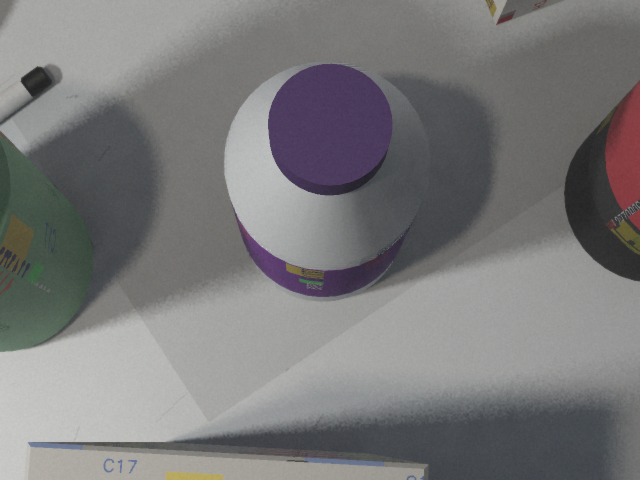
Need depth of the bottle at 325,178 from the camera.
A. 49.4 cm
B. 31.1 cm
B. 31.1 cm
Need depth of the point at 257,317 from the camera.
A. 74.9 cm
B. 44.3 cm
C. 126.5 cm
B. 44.3 cm
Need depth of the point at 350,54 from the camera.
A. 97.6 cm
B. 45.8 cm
B. 45.8 cm
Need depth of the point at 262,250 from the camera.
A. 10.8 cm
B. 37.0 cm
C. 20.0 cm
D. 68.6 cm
B. 37.0 cm
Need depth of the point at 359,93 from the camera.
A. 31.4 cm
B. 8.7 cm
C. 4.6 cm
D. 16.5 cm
A. 31.4 cm
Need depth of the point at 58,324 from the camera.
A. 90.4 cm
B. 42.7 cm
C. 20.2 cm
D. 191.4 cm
B. 42.7 cm
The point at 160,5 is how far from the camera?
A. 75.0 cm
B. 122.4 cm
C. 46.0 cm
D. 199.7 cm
C. 46.0 cm
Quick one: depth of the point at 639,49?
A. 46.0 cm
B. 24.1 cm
A. 46.0 cm
